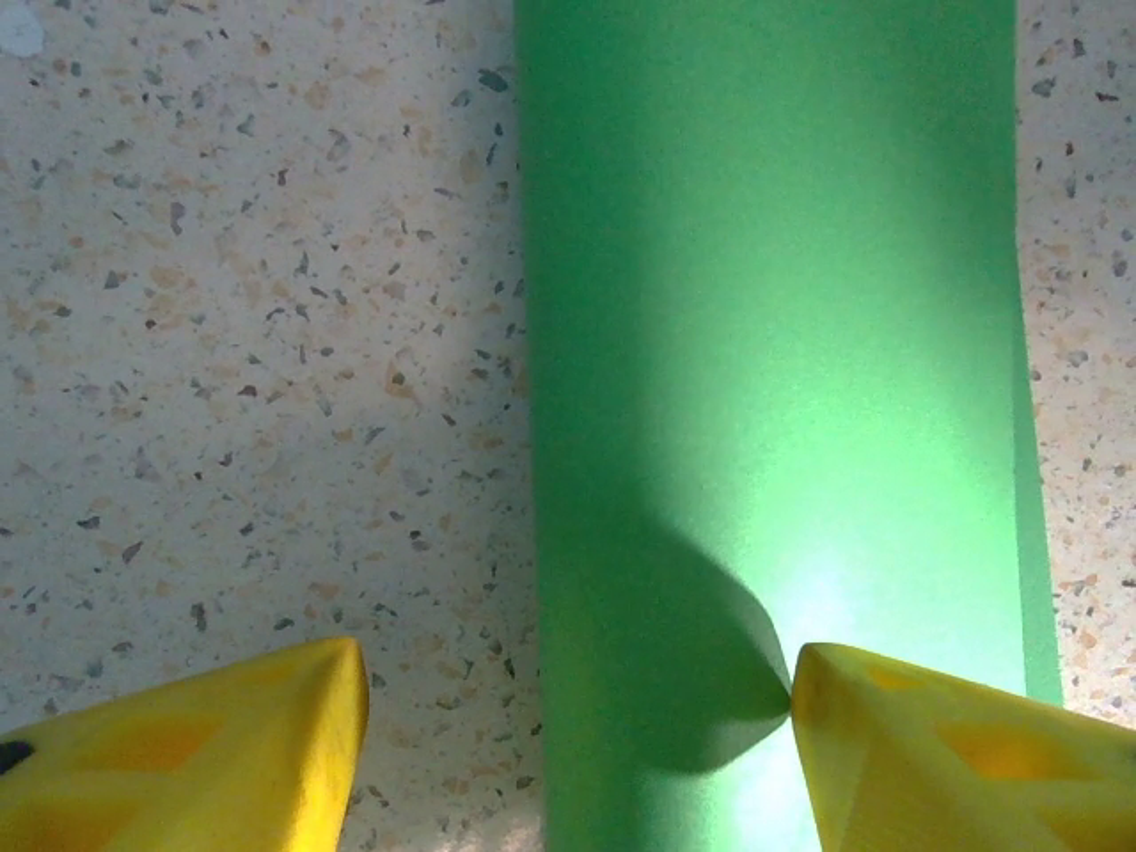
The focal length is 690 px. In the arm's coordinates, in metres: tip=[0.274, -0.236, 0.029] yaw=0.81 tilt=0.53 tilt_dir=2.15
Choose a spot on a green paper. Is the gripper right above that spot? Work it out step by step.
Green paper: pixel (783, 426)
Where the gripper would land: (571, 663)
Error right in the picture ≈ 0.033 m
Error up in the picture ≈ 0.034 m
Picture right, in the arm's axes = (cos(yaw), sin(yaw)) = (cos(0.81), sin(0.81)) = (0.689, 0.724)
Picture up, in the arm's axes = (-sin(yaw), cos(yaw)) = (-0.724, 0.689)
Move = error right × picture right + error up × picture up = 0.033 × (0.689, 0.724) + 0.034 × (-0.724, 0.689) = (-0.002, 0.047) m
New position = tip + move = (0.274, -0.236) + (-0.002, 0.047) = (0.272, -0.189) m
Length of the move = √((-0.002)² + 0.047²) = 0.047 m
Lined up (within 0.02 m)? 0.047 ≥ 0.02, so no
